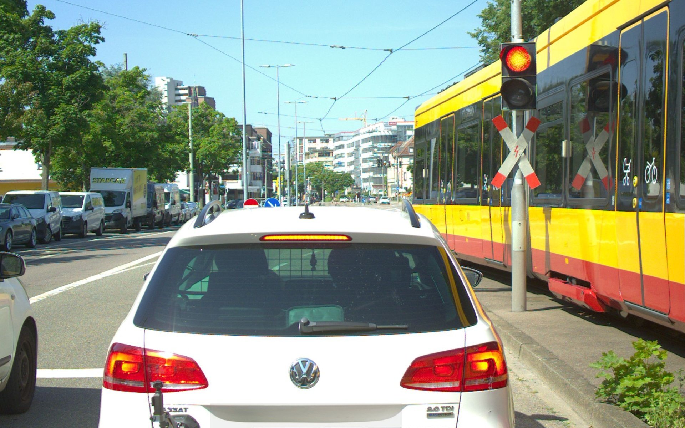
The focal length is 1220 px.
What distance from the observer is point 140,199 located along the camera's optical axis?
58474mm

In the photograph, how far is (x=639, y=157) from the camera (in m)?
10.3

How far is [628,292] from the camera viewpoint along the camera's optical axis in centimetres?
1077

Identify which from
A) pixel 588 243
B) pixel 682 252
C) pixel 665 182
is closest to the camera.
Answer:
pixel 682 252

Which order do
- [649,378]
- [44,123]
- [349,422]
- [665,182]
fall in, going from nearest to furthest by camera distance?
[349,422] < [649,378] < [665,182] < [44,123]

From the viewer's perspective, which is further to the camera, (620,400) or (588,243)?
(588,243)

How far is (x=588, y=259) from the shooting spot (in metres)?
12.4

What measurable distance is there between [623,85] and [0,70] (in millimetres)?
38055

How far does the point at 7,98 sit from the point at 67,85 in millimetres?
9836

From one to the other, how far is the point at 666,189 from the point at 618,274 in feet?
5.71

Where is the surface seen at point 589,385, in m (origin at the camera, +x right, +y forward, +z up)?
(1.76, 8.62, -1.23)

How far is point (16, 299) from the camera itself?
26.5 ft

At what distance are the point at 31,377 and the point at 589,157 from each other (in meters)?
7.10

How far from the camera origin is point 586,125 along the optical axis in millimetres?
13290

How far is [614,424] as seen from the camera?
7.48 metres

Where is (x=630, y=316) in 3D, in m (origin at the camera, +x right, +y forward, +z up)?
(2.98, 12.51, -1.08)

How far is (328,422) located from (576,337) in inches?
288

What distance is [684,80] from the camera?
30.8 ft

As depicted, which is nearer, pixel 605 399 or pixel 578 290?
pixel 605 399

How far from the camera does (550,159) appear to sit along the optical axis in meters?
14.1

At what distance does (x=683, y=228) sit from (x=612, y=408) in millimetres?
1731

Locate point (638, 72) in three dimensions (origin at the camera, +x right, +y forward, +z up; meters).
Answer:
(2.54, 10.42, 1.16)

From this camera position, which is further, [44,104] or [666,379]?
[44,104]
